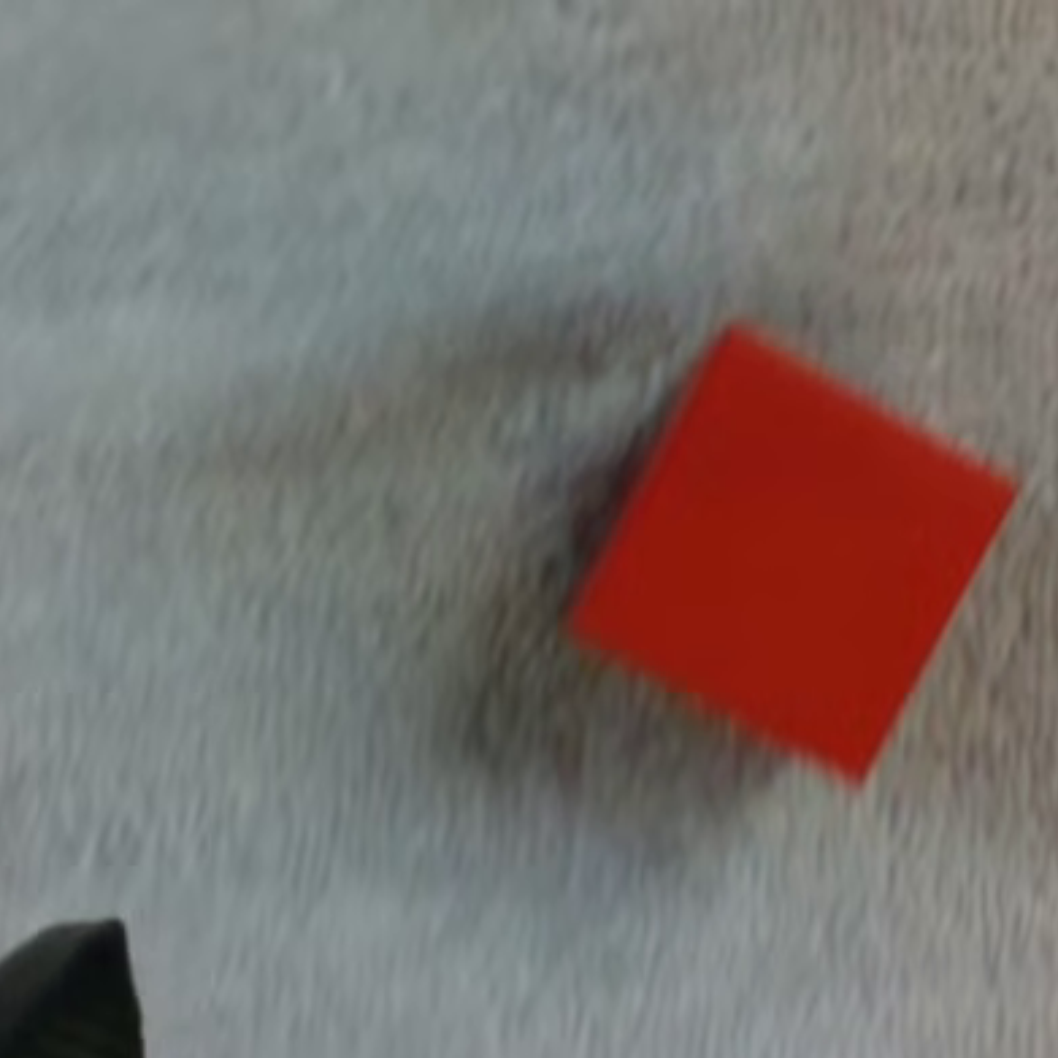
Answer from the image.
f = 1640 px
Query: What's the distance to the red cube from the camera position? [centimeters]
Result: It's about 19.0 cm away.
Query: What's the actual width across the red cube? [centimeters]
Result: The red cube: about 4.0 cm.
